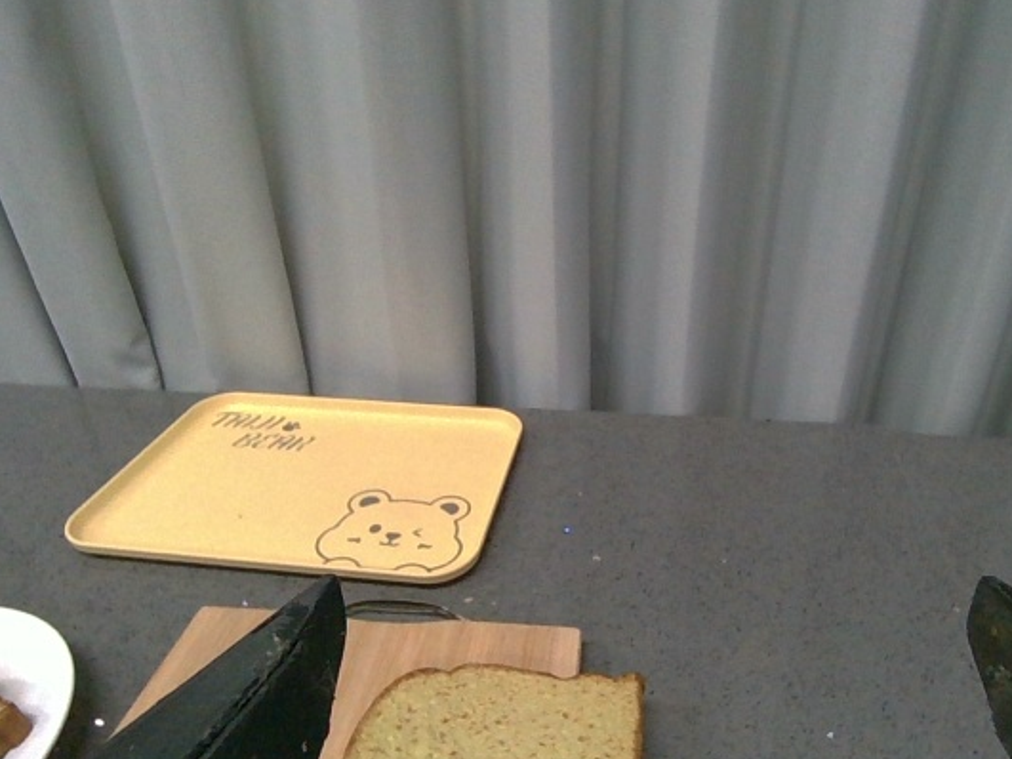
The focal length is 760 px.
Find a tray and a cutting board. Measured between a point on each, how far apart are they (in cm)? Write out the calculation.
Tray: pixel (292, 483), depth: about 61.4 cm
Cutting board: pixel (464, 641), depth: about 45.4 cm
Gap across the image: about 18.3 cm
Depth gap = 61.4 - 45.4 = 16.0 cm
Total distance = sqrt(gap across the image^2 + depth gap^2) = sqrt(18.3^2 + 16.0^2) = 24.3 cm
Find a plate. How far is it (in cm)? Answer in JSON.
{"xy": [6, 662], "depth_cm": 42.4}
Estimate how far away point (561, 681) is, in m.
0.408
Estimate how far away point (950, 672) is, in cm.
45.0
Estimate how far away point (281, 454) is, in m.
0.651
